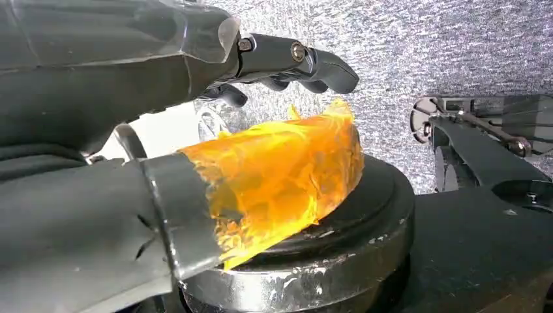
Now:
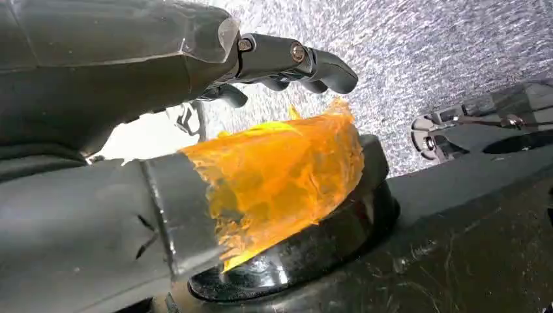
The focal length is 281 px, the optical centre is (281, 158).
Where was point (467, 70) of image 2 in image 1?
[491, 64]
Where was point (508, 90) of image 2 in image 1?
[523, 98]
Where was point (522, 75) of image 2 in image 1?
[542, 86]
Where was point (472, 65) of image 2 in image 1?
[499, 60]
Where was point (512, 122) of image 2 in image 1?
[521, 146]
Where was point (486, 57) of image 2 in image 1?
[516, 55]
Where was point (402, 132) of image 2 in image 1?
[402, 107]
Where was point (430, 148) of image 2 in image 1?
[425, 134]
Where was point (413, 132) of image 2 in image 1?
[414, 111]
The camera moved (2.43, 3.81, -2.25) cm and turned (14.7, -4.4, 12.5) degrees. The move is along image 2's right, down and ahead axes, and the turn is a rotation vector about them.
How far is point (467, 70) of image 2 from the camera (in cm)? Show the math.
Match in image 1: (491, 64)
Lens distortion: small
With the camera's turn undone = (491, 64) rotated by (-14.7, 4.4, -12.5) degrees = (492, 92)
Shift in x = 492 - 467 = 25 px
Pixels from centre = 492 - 281 = 211 px
Depth = (focal length * move right - pixels from centre * move ahead) / shift = (281 * 2.43 - 211 * (-2.25)) / 25 = (682.83 - (-474.75)) / 25 = 1157.58 / 25 = 46.3 cm
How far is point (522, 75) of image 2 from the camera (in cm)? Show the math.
Match in image 1: (542, 86)
Lens distortion: small
With the camera's turn undone = (542, 86) rotated by (-14.7, 4.4, -12.5) degrees = (553, 99)
Shift in x = 553 - 522 = 31 px
Pixels from centre = 553 - 281 = 272 px
Depth = (focal length * move right - pixels from centre * move ahead) / shift = (281 * 2.43 - 272 * (-2.25)) / 31 = (682.83 - (-612)) / 31 = 1294.83 / 31 = 41.8 cm
